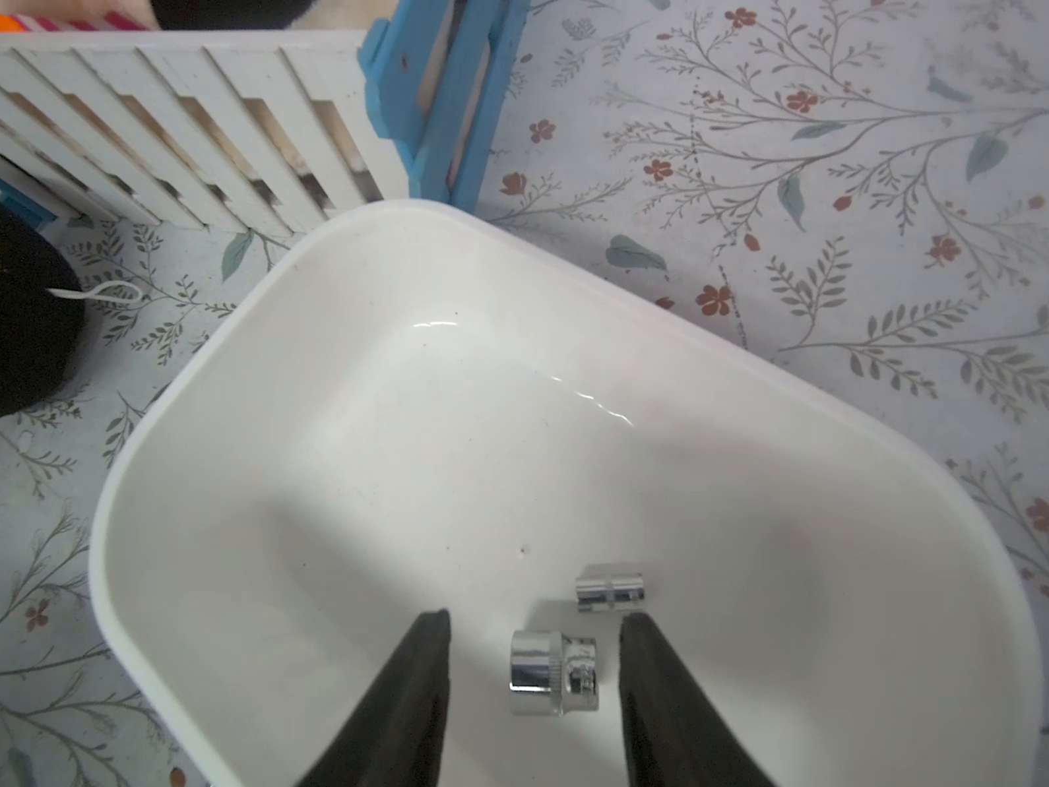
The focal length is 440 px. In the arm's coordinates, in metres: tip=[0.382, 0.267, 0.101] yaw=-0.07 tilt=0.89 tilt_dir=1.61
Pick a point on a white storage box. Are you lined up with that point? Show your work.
White storage box: pixel (109, 549)
Going straight down, the gripper lands at: (562, 622)
Error right in the picture ≈ -0.138 m
Error up in the picture ≈ 0.019 m
Picture right, in the arm's axes = (cos(yaw), sin(yaw)) = (cos(-0.07), sin(-0.07)) = (0.998, -0.070)
Picture up, in the arm's axes = (-sin(yaw), cos(yaw)) = (0.070, 0.998)
Move = error right × picture right + error up × picture up = -0.138 × (0.998, -0.070) + 0.019 × (0.070, 0.998) = (-0.136, 0.029) m
New position = tip + move = (0.382, 0.267) + (-0.136, 0.029) = (0.246, 0.296) m
Distance to move = √((-0.136)² + 0.029²) = 0.139 m
Lined up (within 0.02 m)? 0.139 ≥ 0.02, so no
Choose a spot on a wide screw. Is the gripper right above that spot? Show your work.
Wide screw: pixel (555, 674)
Going straight down, the gripper lands at: (562, 622)
Error right in the picture ≈ -0.003 m
Error up in the picture ≈ -0.015 m
Picture right, in the arm's axes = (cos(yaw), sin(yaw)) = (cos(-0.07), sin(-0.07)) = (0.998, -0.070)
Picture up, in the arm's axes = (-sin(yaw), cos(yaw)) = (0.070, 0.998)
Move = error right × picture right + error up × picture up = -0.003 × (0.998, -0.070) + (-0.015) × (0.070, 0.998) = (-0.004, -0.015) m
New position = tip + move = (0.382, 0.267) + (-0.004, -0.015) = (0.378, 0.252) m
Distance to move = √((-0.004)² + (-0.015)²) = 0.016 m
Lined up (within 0.02 m)? 0.016 < 0.02, so yes
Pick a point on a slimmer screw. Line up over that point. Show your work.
Slimmer screw: pixel (611, 588)
Going straight down, the gripper lands at: (562, 622)
Error right in the picture ≈ 0.019 m
Error up in the picture ≈ 0.010 m
Picture right, in the arm's axes = (cos(yaw), sin(yaw)) = (cos(-0.07), sin(-0.07)) = (0.998, -0.070)
Picture up, in the arm's axes = (-sin(yaw), cos(yaw)) = (0.070, 0.998)
Move = error right × picture right + error up × picture up = 0.019 × (0.998, -0.070) + 0.010 × (0.070, 0.998) = (0.020, 0.009) m
New position = tip + move = (0.382, 0.267) + (0.020, 0.009) = (0.402, 0.276) m
Distance to move = √(0.020² + 0.009²) = 0.022 m
Lined up already (within 0.02 m)? 0.022 ≥ 0.02, so no
